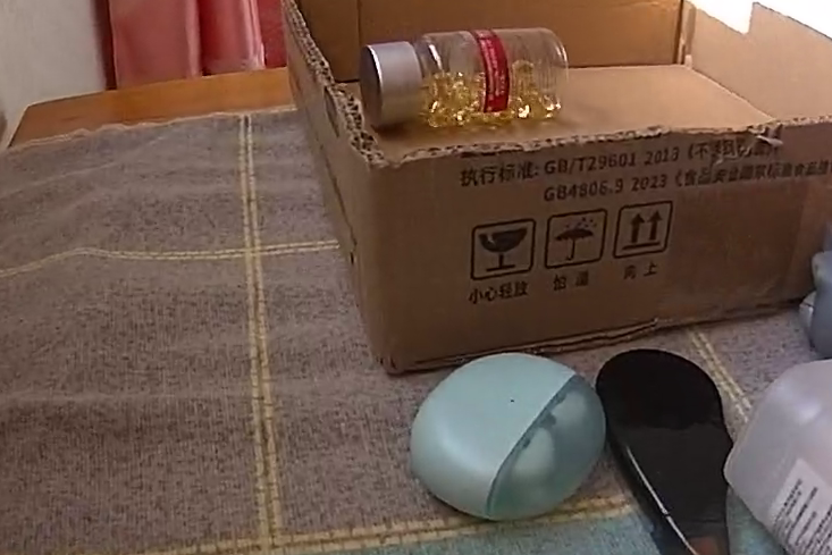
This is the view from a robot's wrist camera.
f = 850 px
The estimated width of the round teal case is 55 mm.
